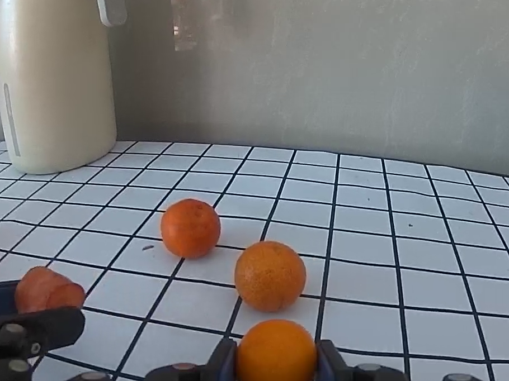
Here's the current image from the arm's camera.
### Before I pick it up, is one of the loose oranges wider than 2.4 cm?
yes

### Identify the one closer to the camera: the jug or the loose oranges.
the loose oranges

